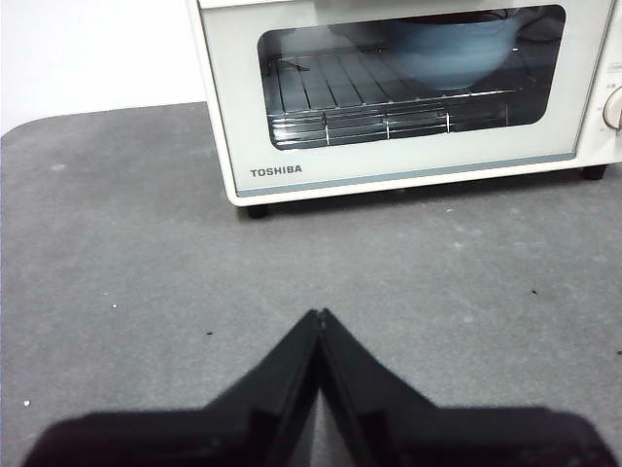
<question>Where in the image can you see the blue bowl? Write "can't see it" for anything that's not in the picture.</question>
<answer>(449, 49)</answer>
<question>What is the true 3D distance from the spot at (376, 163) to the spot at (531, 72)? No need to be exact.</question>
<answer>5 in.</answer>
